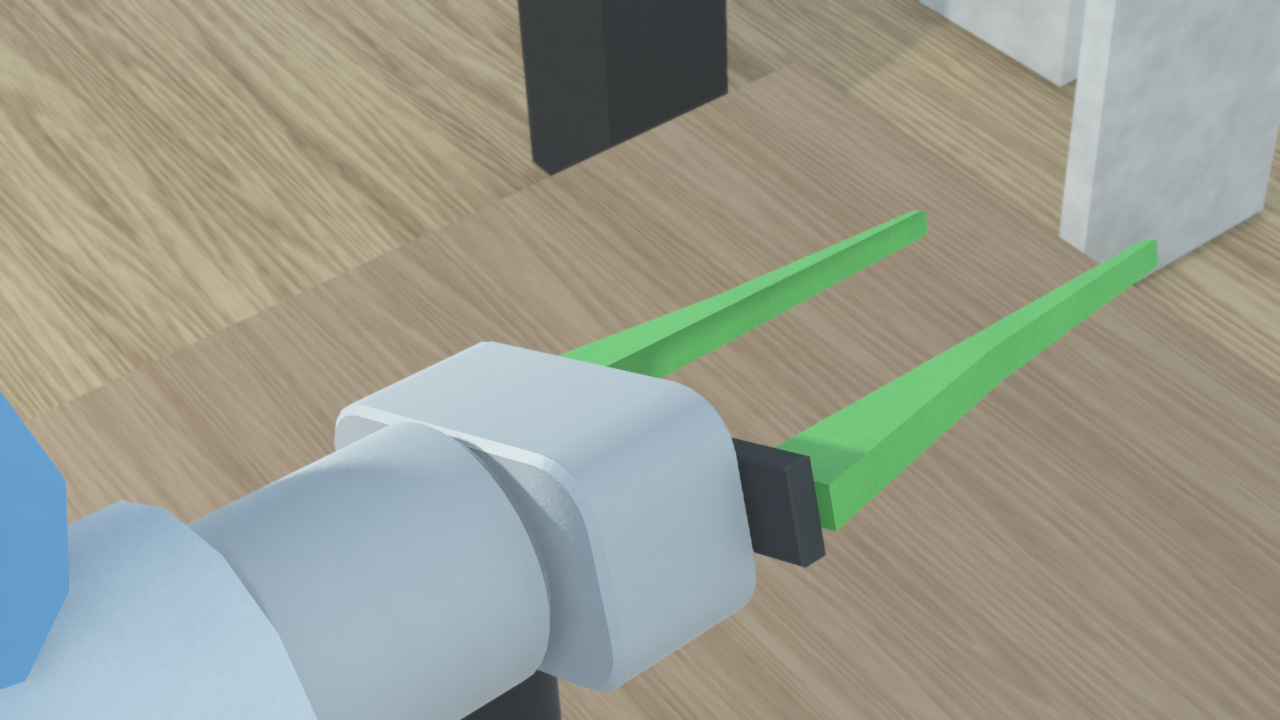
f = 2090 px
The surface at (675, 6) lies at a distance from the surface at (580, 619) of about 1.75m.
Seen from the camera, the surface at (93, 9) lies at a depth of 2.54m.
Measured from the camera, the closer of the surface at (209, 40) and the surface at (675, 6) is the surface at (675, 6).
